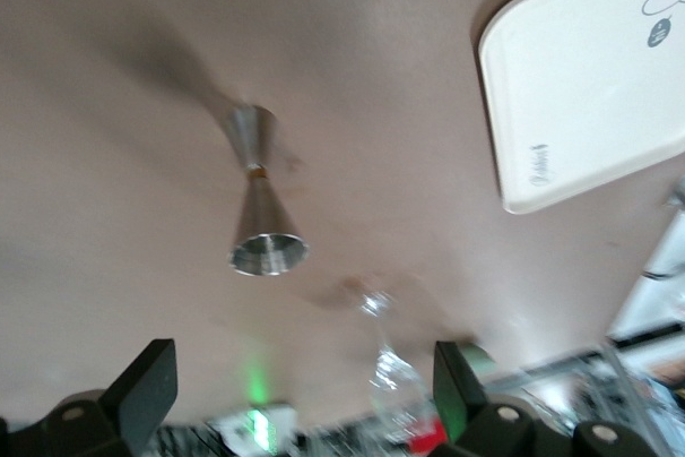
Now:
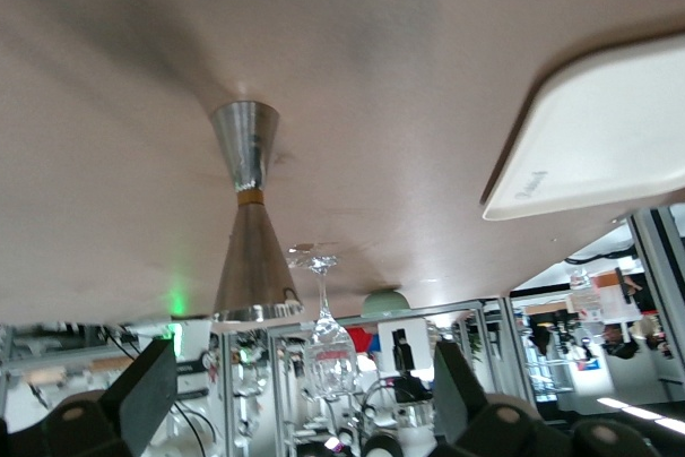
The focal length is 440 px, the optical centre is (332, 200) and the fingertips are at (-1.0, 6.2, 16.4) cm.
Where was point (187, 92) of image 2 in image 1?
[197, 103]
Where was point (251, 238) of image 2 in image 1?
[258, 197]
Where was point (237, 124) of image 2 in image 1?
[243, 126]
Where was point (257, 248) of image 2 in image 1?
[264, 202]
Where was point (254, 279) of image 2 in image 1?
[258, 218]
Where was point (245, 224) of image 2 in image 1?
[253, 190]
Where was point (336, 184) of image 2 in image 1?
[352, 191]
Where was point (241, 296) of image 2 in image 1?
[249, 230]
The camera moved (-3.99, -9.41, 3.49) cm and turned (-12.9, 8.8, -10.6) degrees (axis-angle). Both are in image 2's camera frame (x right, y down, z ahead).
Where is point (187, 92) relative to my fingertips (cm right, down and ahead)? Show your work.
In image 1: (197, 103)
Lens distortion: small
With the camera's turn undone = (197, 103) rotated by (12.9, -8.8, 10.6) degrees = (136, -53)
Parallax in y = -53 − 92 = -145 px
Pixels from centre = -53 − 200 = -253 px
Depth = (focal length × move down − pixels from centre × move ahead) / parallax = (440 × (-9.41) − (-253) × 3.49) / (-145) = (-4140.4 − (-882.97)) / (-145) = -3257.43 / (-145) = 22.5 cm
Right of the camera = (x − centre x) × depth / focal length = (187 − 332) × 22.5 / 440 = -7.4 cm
Down from the camera = (y − centre y) × depth / focal length = (92 − 200) × 22.5 / 440 = -5.5 cm
Offset = (right, down, depth) − fingertips = (-7.4, -5.5, 22.5) − (-1.0, 6.2, 16.4) = (-6.4, -11.7, 6.1) cm
Between the fingers? no
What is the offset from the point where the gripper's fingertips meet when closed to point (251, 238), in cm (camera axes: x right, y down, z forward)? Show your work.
In image 1: (258, 197)
Lens distortion: small
With the camera's turn undone = (258, 197) rotated by (12.9, -8.8, 10.6) degrees = (194, 73)
Parallax in y = 73 − 238 = -165 px
Pixels from centre = 73 − 200 = -127 px
Depth = (focal length × move down − pixels from centre × move ahead) / parallax = (440 × (-9.41) − (-127) × 3.49) / (-165) = (-4140.4 − (-443.23)) / (-165) = -3697.17 / (-165) = 22.4 cm
Right of the camera = (x − centre x) × depth / focal length = (251 − 332) × 22.4 / 440 = -4.1 cm
Down from the camera = (y − centre y) × depth / focal length = (238 − 200) × 22.4 / 440 = 1.9 cm
Offset = (right, down, depth) − fingertips = (-4.1, 1.9, 22.4) − (-1.0, 6.2, 16.4) = (-3.1, -4.3, 6.0) cm
Between the fingers? no
